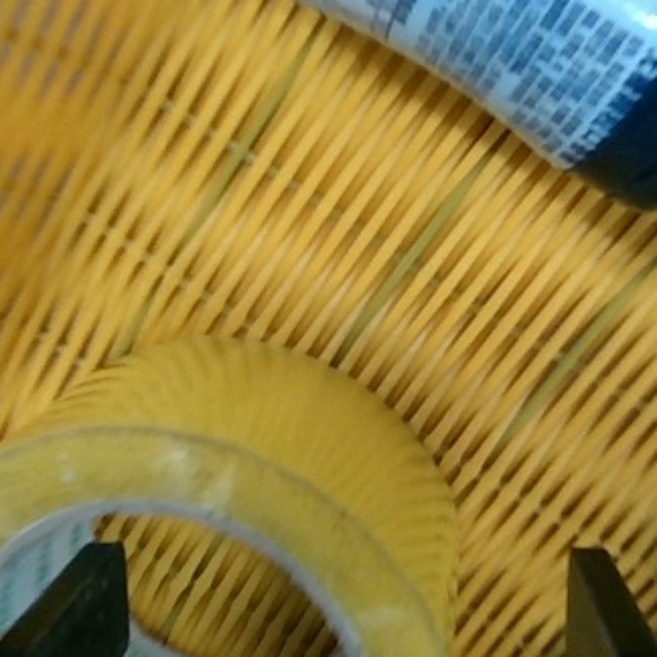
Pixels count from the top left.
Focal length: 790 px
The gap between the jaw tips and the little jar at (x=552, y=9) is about 12 cm.
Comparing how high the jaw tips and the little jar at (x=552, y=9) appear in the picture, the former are lower.
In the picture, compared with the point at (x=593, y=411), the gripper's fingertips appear lower.
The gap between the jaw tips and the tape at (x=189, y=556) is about 6 cm.
